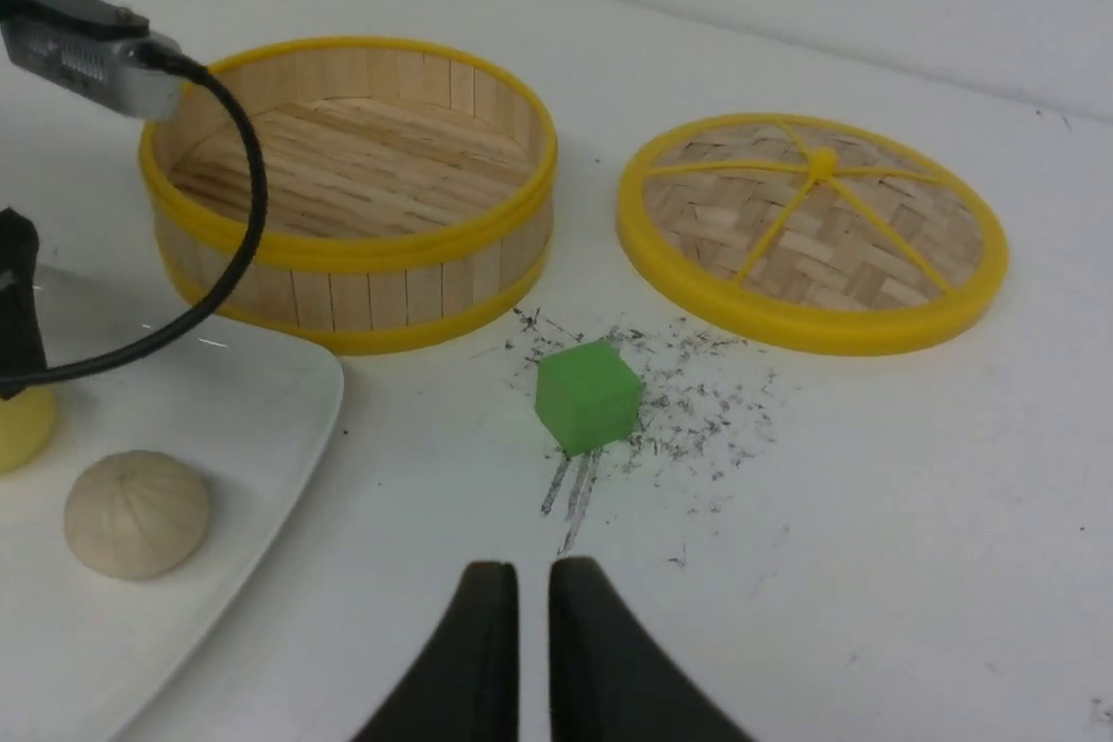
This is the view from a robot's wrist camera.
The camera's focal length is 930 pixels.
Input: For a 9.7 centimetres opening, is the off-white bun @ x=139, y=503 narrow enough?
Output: Yep
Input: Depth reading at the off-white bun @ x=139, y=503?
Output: 34.6 centimetres
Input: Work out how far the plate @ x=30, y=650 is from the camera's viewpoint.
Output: 34.2 centimetres
